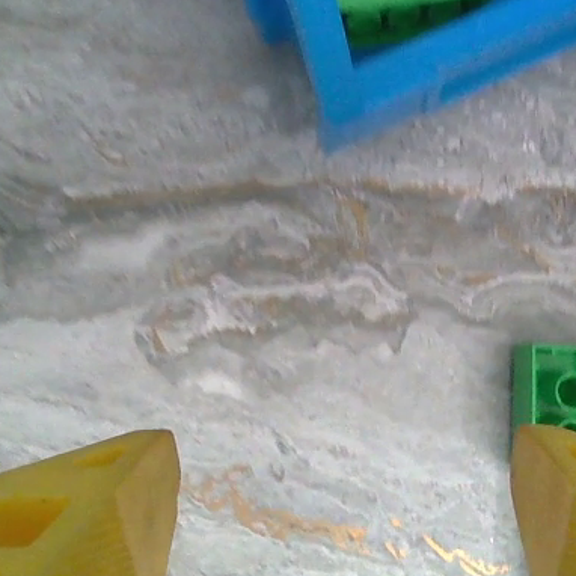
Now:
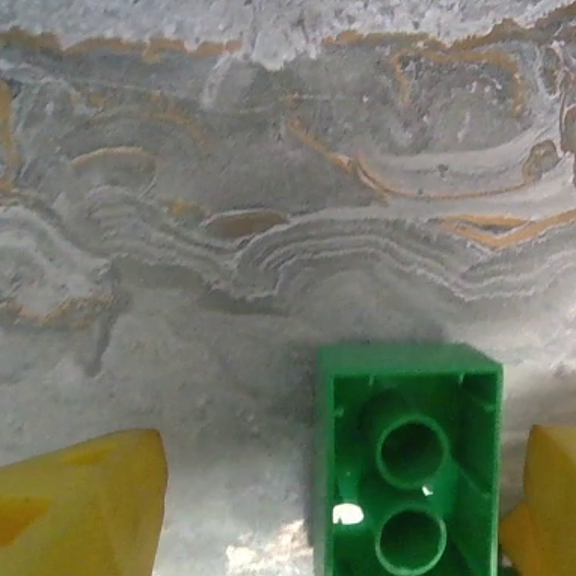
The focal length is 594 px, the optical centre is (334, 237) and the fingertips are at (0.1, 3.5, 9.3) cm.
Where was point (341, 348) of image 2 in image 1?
[528, 344]
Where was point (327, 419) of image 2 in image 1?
[529, 372]
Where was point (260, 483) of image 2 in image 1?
[480, 421]
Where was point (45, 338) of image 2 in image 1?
[374, 331]
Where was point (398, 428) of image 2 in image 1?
[565, 380]
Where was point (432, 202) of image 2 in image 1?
[573, 273]
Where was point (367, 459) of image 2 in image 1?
[550, 393]
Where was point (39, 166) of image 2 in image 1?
[376, 245]
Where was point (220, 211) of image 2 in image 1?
[464, 272]
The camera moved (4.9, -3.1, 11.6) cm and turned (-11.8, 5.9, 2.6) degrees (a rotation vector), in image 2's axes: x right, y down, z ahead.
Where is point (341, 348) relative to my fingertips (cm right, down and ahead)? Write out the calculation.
In image 1: (528, 344)
Lens distortion: small
With the camera's turn undone = (528, 344) rotated by (11.8, -5.9, -2.6) degrees = (462, 212)
Parallax in y = 212 - 348 = -136 px
Pixels from centre = 212 - 237 = -25 px
Depth = (focal length * move down - pixels from centre * move ahead) / parallax = (594 * (-3.1) - (-25) * 11.6) / (-136) = (-1841.4 - (-290)) / (-136) = -1551.4 / (-136) = 11.4 cm
Right of the camera = (x - centre x) * depth / focal length = (341 - 334) * 11.4 / 594 = 0.1 cm
Down from the camera = (y - centre y) * depth / focal length = (348 - 237) * 11.4 / 594 = 2.1 cm
From the fingertips = (right, down, depth) - fingertips = (0.1, 2.1, 11.4) - (0.1, 3.5, 9.3) = (0.0, -1.4, 2.1) cm
Between the fingers? no
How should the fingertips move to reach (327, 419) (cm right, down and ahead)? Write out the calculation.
In image 1: (529, 372)
Lens distortion: small
With the camera's turn undone = (529, 372) rotated by (11.8, -5.9, -2.6) degrees = (462, 238)
Parallax in y = 238 - 419 = -181 px
Pixels from centre = 238 - 237 = 1 px
Depth = (focal length * move down - pixels from centre * move ahead) / parallax = (594 * (-3.1) - 1 * 11.6) / (-181) = (-1841.4 - 11.6) / (-181) = -1853 / (-181) = 10.2 cm
Right of the camera = (x - centre x) * depth / focal length = (327 - 334) * 10.2 / 594 = -0.1 cm
Down from the camera = (y - centre y) * depth / focal length = (419 - 237) * 10.2 / 594 = 3.1 cm
From the fingertips = (right, down, depth) - fingertips = (-0.1, 3.1, 10.2) - (0.1, 3.5, 9.3) = (-0.2, -0.4, 0.9) cm
Between the fingers? maybe
